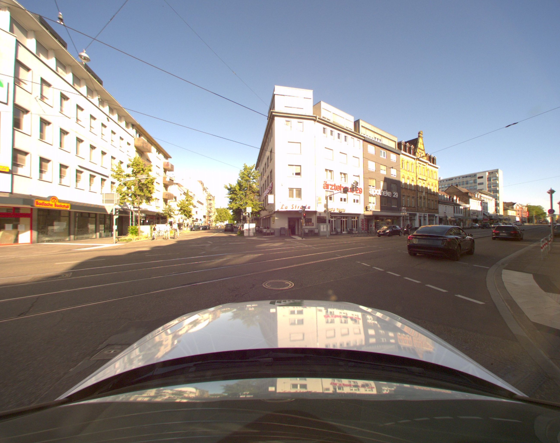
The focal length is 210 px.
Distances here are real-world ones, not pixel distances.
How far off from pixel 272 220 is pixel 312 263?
73.8ft

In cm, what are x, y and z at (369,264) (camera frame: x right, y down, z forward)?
(313, 160, 764)

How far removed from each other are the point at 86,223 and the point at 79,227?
5.65m

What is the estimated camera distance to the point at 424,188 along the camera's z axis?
162ft

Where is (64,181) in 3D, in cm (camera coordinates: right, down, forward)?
(-1961, -345, 1876)

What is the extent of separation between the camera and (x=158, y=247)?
14.3 metres

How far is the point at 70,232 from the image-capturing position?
62.8ft

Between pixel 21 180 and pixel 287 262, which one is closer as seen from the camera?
pixel 287 262

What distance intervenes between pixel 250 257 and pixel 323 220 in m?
21.7

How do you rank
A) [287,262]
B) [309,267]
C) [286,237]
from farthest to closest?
[286,237] > [287,262] > [309,267]

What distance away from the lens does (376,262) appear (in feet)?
26.6

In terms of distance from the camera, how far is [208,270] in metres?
6.73

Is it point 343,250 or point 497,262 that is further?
point 343,250

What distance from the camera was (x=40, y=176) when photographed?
16.5 metres

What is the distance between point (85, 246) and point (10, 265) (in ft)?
29.0

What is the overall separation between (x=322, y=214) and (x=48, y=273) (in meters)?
26.4

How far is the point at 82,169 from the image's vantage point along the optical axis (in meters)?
20.6

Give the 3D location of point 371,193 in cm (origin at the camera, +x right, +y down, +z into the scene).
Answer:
(1526, -462, 3645)

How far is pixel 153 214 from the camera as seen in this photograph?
38.0 m

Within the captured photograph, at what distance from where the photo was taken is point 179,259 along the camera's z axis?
351 inches

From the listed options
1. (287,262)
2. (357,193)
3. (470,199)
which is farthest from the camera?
(470,199)

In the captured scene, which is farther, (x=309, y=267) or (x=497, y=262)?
(x=497, y=262)

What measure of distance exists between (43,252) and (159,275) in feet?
39.3
